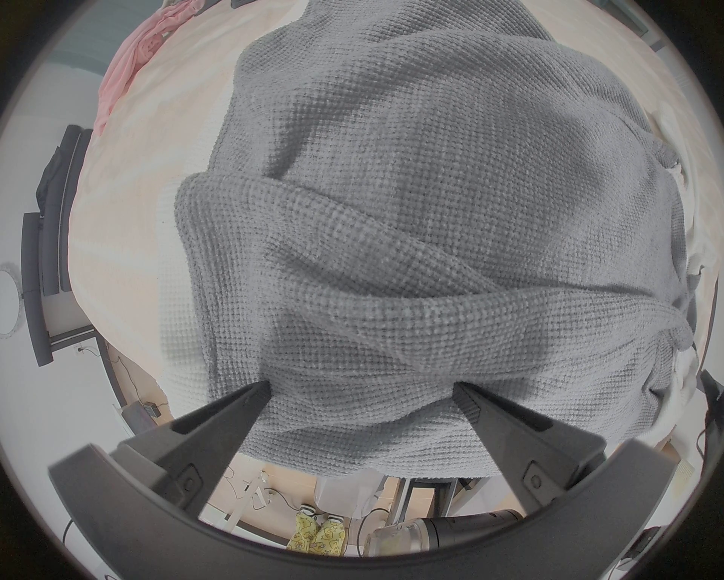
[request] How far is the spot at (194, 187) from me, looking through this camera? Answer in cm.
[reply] Depth: 6.7 centimeters.
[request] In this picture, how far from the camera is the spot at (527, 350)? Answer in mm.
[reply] 67 millimeters, roughly.
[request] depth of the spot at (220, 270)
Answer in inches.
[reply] The spot at (220, 270) sits about 3.6 inches away.
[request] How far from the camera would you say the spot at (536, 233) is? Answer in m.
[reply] It's roughly 0.069 meters from the lens.
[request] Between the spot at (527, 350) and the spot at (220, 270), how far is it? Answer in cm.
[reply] My estimate is 15.7 centimeters.
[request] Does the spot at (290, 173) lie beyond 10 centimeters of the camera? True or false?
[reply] False.
